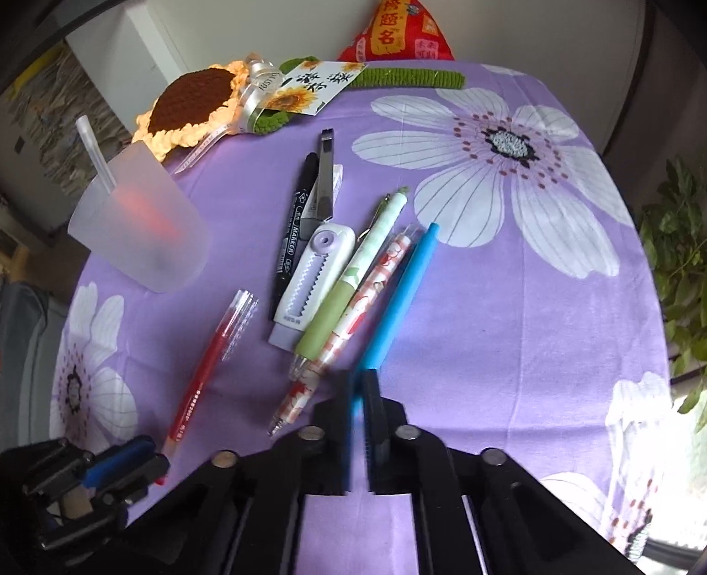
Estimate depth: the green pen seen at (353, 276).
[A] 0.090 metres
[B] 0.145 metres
B
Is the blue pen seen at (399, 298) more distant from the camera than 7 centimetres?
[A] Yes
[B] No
A
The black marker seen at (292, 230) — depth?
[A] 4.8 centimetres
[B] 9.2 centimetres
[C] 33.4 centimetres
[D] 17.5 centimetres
D
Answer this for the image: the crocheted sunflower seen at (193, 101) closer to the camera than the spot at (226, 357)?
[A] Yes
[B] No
B
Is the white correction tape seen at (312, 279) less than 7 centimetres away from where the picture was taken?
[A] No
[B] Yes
A
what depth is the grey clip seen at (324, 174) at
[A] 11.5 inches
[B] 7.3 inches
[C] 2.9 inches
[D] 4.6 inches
B
